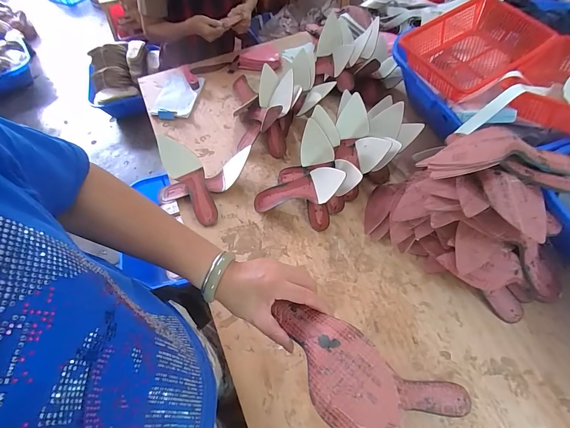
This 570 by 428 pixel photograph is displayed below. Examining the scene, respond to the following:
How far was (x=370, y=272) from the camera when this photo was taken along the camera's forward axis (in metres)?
0.71

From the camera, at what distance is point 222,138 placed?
0.96 metres

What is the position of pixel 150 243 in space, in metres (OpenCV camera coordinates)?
(-0.166, 0.036, 0.393)

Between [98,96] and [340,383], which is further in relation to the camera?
[98,96]

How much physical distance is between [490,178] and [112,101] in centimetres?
213.8

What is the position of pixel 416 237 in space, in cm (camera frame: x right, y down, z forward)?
(28.9, 5.2, 69.9)

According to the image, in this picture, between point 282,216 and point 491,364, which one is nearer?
point 491,364

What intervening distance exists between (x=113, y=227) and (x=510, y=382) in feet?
2.33

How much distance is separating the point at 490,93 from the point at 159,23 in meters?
1.10

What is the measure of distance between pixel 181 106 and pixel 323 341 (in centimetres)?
93.3

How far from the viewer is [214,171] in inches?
34.97

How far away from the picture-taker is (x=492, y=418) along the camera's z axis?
551 millimetres

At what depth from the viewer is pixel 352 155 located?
0.80 metres

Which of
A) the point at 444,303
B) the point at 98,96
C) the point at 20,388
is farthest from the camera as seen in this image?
the point at 98,96

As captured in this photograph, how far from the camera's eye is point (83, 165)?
0.36 m

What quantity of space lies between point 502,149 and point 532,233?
0.514 ft

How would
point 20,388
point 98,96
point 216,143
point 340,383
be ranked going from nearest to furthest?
point 20,388
point 340,383
point 216,143
point 98,96

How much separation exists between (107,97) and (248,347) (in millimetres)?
2018

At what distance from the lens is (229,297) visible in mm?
386

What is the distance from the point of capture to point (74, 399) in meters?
0.19

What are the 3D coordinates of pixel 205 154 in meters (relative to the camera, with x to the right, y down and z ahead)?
(-0.230, -0.173, 0.925)

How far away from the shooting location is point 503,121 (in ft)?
2.26

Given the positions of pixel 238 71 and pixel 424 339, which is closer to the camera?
pixel 424 339
